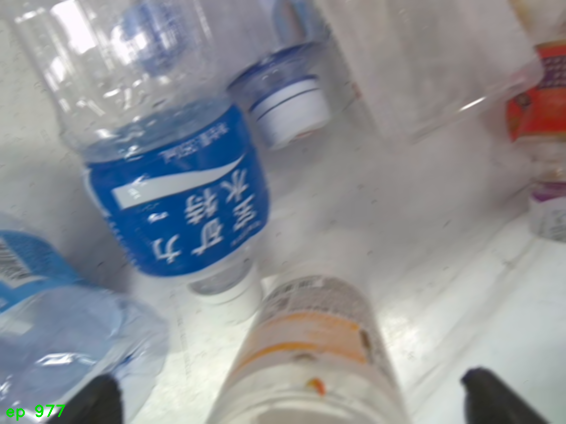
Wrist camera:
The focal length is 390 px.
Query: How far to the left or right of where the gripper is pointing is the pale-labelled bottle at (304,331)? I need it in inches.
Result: right 0.2 inches
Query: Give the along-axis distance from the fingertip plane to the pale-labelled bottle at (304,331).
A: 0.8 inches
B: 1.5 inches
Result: A
